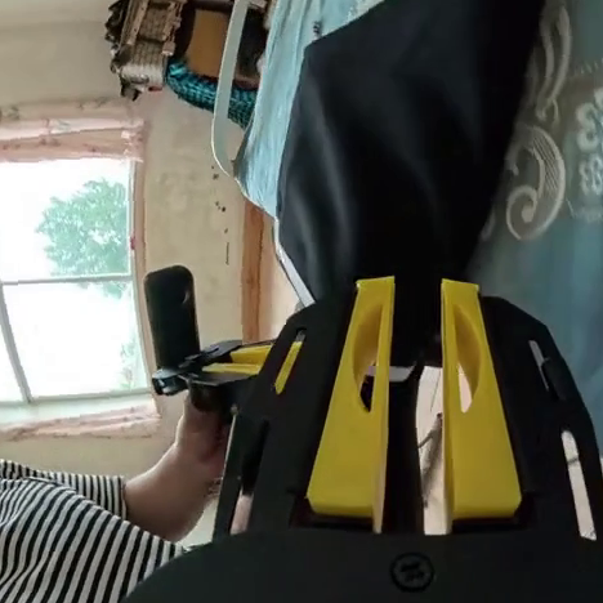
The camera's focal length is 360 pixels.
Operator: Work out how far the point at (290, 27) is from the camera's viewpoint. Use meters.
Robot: around 0.694 m
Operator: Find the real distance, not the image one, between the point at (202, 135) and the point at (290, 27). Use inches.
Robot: around 109.7 in
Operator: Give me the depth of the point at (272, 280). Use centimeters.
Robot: around 340.1 cm
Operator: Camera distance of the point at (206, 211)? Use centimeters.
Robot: around 348.8 cm
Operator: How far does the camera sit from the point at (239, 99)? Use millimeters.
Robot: around 2448 mm
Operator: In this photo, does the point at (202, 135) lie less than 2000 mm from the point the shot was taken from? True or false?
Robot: false
